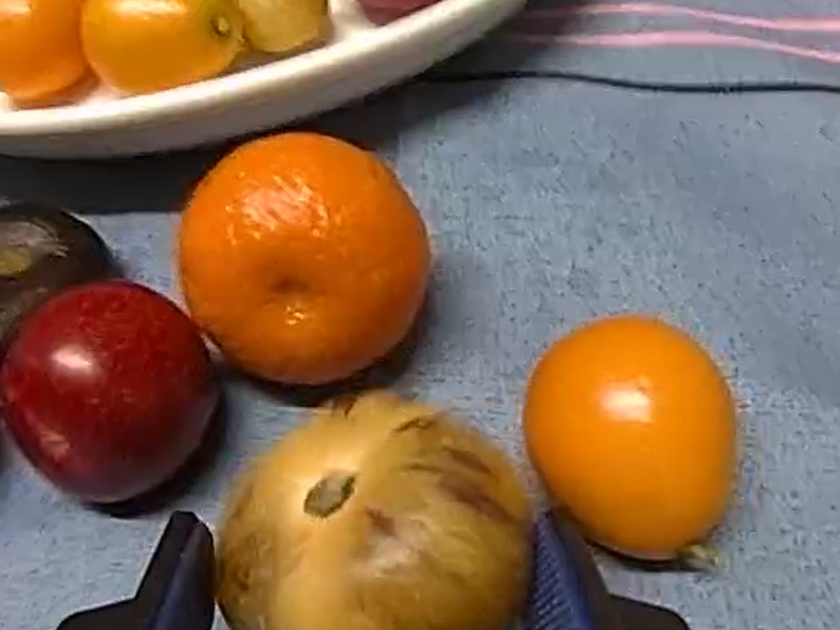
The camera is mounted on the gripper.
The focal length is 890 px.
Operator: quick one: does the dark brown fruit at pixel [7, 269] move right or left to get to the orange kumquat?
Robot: right
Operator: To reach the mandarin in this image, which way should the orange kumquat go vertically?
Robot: up
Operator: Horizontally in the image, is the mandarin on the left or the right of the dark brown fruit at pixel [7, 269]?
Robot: right
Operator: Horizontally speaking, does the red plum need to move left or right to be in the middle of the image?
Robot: right
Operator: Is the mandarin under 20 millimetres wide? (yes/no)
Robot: No.
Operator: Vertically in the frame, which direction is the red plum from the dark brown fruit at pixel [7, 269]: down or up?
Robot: down
